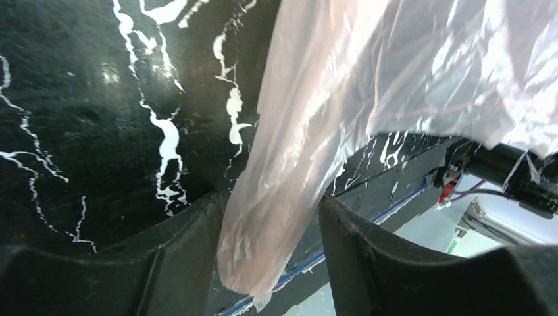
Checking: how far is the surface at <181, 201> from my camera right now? 13.8 cm.
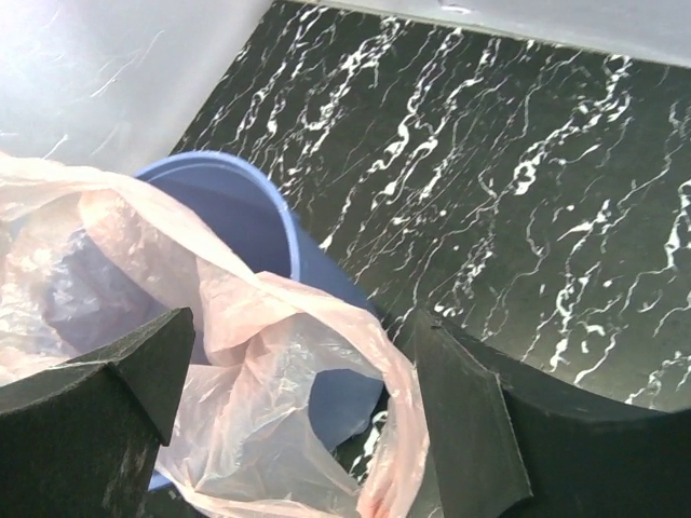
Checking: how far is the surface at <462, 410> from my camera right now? 10.0 cm.
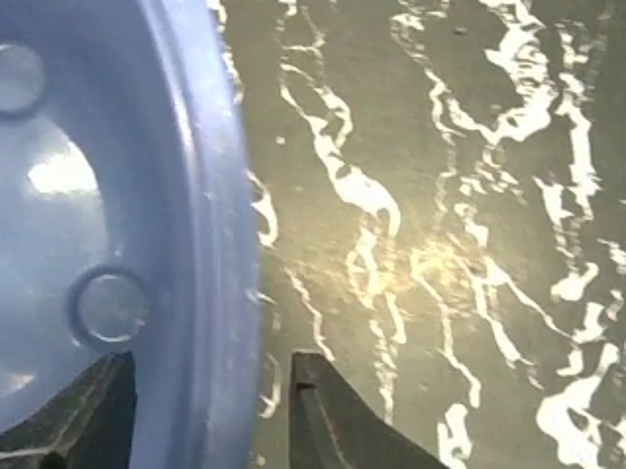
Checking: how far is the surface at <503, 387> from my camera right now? 38.8 cm.
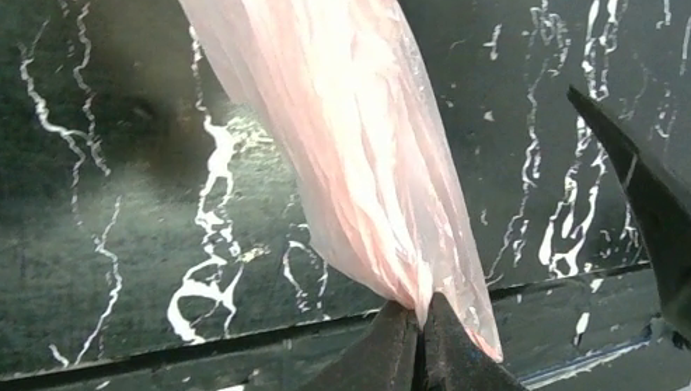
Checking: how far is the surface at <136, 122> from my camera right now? 21.8 cm.
